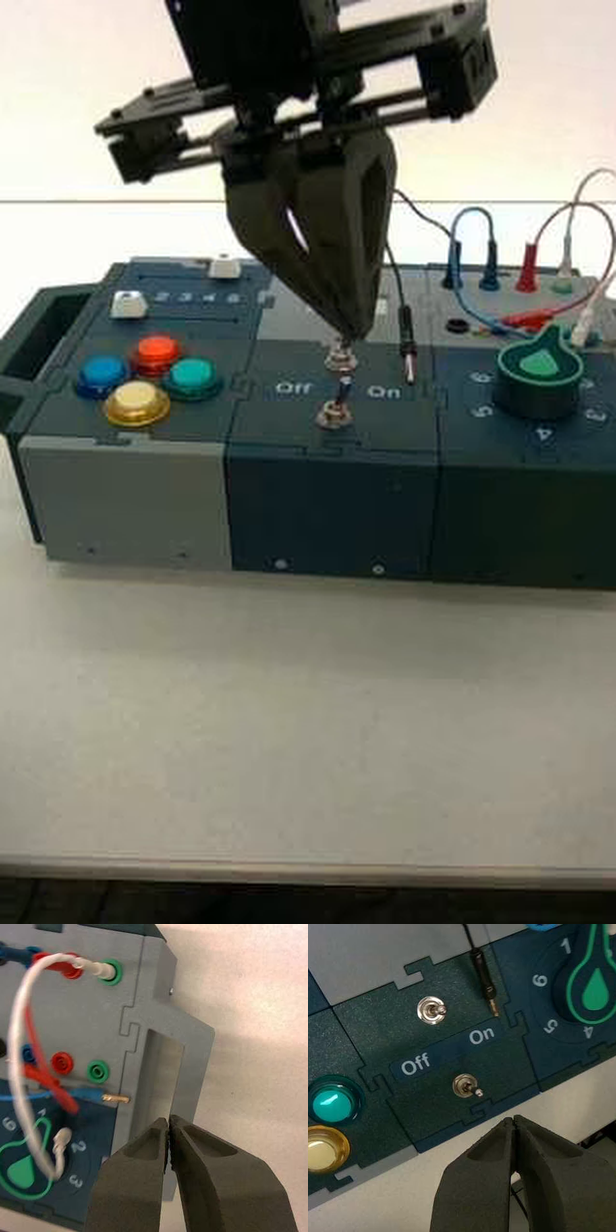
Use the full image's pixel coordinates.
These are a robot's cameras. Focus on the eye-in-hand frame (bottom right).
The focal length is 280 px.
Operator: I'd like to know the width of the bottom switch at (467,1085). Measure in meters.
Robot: ~0.017 meters.
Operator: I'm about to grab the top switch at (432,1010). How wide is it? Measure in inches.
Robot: ~0.7 inches.
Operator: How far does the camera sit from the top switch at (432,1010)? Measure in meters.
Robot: ~0.170 meters.
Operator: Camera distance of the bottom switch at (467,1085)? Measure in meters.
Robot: ~0.190 meters.
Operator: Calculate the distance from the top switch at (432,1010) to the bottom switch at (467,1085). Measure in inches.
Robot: ~2.1 inches.
